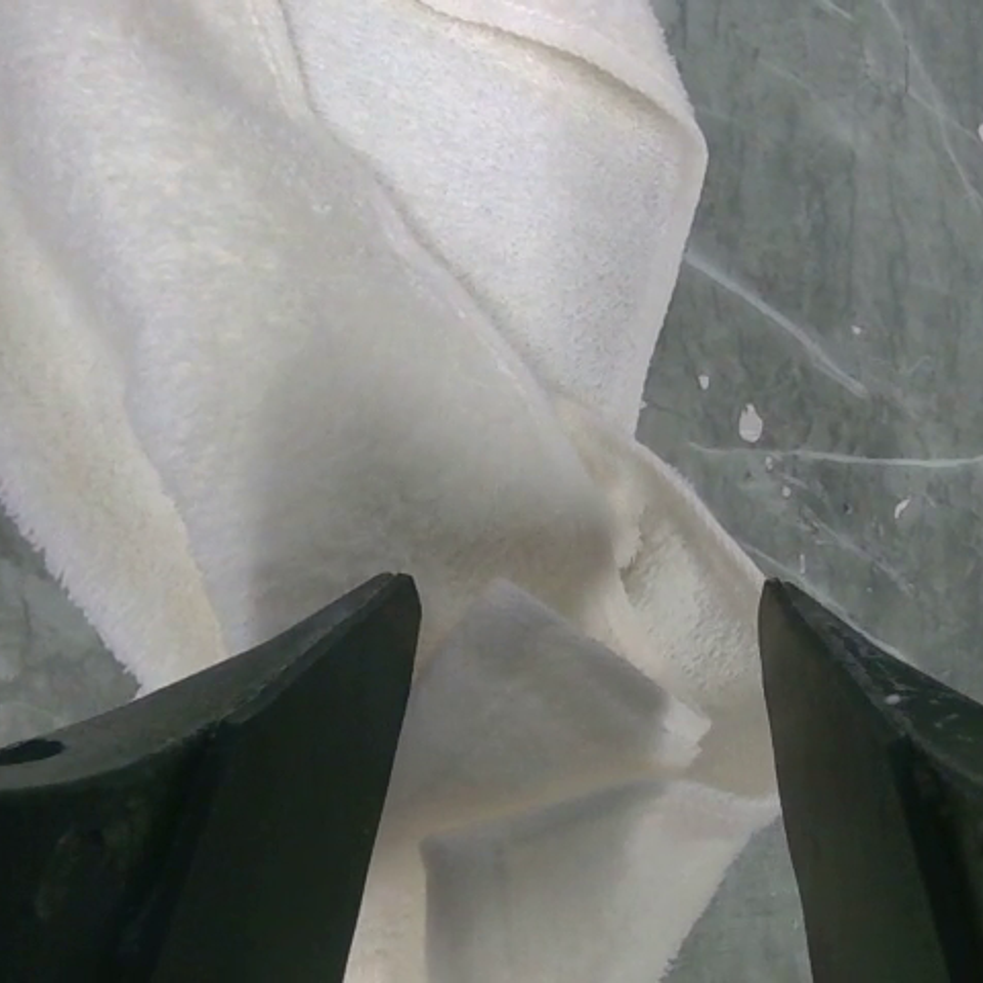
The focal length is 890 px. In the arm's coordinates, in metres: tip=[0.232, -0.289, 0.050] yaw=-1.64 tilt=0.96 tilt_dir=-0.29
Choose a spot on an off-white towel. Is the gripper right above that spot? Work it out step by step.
Off-white towel: at (259, 240)
Going straight down, the gripper lands at: (557, 591)
Gap right in the picture: about -0.053 m
Gap up in the picture: about 0.058 m
Picture right, in the arm's axes = (cos(yaw), sin(yaw)) = (cos(-1.64), sin(-1.64)) = (-0.069, -0.998)
Picture up, in the arm's axes = (-sin(yaw), cos(yaw)) = (0.998, -0.069)
Move = gap right * picture right + gap up * picture up = -0.053 * (-0.069, -0.998) + 0.058 * (0.998, -0.069) = (0.062, 0.049) m
New position = tip + move = (0.232, -0.289) + (0.062, 0.049) = (0.294, -0.240) m
Distance to move = sqrt(0.062^2 + 0.049^2) = 0.079 m
Lined up (within 0.02 m)? 0.079 >= 0.02, so no
